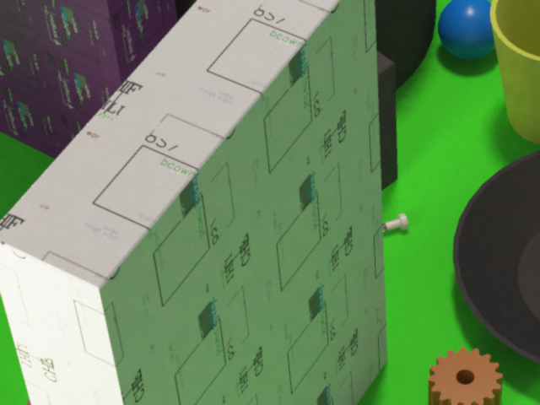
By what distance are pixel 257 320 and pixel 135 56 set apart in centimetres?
24.7

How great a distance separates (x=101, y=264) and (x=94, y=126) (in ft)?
0.241

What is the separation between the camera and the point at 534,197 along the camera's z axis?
1156mm

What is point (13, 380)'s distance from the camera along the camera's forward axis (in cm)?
111.0

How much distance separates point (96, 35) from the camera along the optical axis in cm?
109.2

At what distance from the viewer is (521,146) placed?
1.198m

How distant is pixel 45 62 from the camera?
1144 mm

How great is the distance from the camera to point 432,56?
4.108 feet

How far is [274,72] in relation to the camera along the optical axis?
2.736ft

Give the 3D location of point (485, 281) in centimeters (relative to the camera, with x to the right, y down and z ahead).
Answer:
(12.0, 4.4, 111.5)

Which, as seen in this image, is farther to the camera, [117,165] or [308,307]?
[308,307]

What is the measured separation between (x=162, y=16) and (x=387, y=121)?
0.465 ft

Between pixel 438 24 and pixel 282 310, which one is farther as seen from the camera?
pixel 438 24

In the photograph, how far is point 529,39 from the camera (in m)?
1.204

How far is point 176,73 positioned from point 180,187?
6.3 centimetres

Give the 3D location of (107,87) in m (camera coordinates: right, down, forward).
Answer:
(-0.091, -0.065, 1.122)

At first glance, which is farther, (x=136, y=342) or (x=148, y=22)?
(x=148, y=22)
